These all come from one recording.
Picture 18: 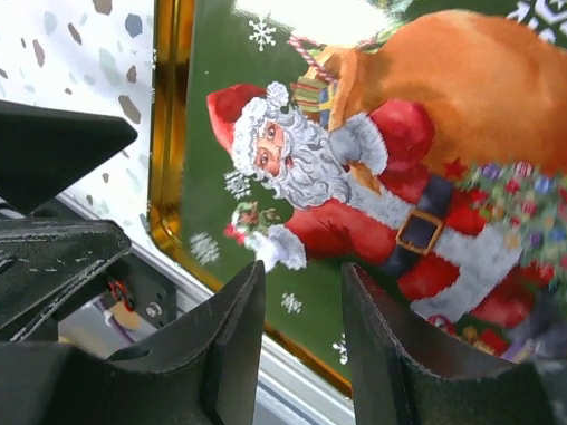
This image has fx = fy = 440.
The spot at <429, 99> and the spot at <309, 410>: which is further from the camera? the spot at <309, 410>
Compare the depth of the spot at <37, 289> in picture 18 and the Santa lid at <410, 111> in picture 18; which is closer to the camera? the Santa lid at <410, 111> in picture 18
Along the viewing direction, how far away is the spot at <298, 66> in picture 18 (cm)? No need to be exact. 12 centimetres
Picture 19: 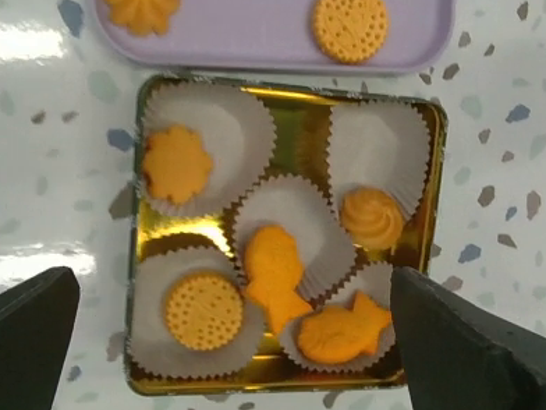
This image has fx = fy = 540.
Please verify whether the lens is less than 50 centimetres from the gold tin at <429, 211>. yes
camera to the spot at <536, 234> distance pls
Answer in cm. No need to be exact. 40 centimetres
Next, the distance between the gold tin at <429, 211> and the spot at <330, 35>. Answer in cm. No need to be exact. 12 centimetres
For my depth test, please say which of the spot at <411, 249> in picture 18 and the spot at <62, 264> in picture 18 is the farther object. the spot at <62, 264> in picture 18
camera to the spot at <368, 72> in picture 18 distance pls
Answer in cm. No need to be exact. 11 centimetres
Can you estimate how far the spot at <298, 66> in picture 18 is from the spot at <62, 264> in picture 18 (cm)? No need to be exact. 11 centimetres
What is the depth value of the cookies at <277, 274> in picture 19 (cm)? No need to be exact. 32 centimetres
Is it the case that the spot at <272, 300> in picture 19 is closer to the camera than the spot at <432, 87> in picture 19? yes
